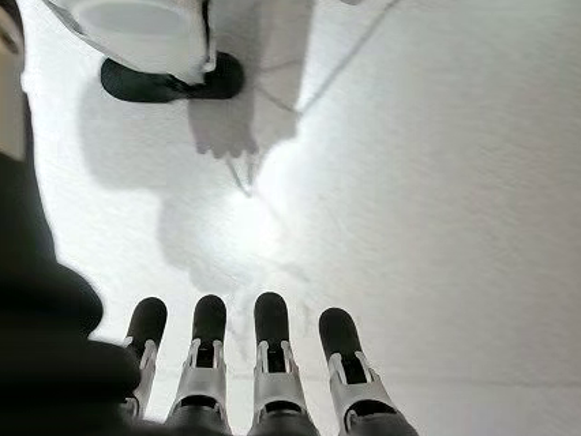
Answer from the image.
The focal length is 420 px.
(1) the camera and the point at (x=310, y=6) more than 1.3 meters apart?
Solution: No
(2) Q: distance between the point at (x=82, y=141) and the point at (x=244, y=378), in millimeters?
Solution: 415 millimeters
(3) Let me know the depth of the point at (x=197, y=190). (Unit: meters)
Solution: 0.587 meters
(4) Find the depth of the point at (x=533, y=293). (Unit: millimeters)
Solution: 679 millimeters
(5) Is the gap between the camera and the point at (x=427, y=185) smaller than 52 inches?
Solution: Yes
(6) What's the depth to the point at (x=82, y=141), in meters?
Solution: 0.553 meters
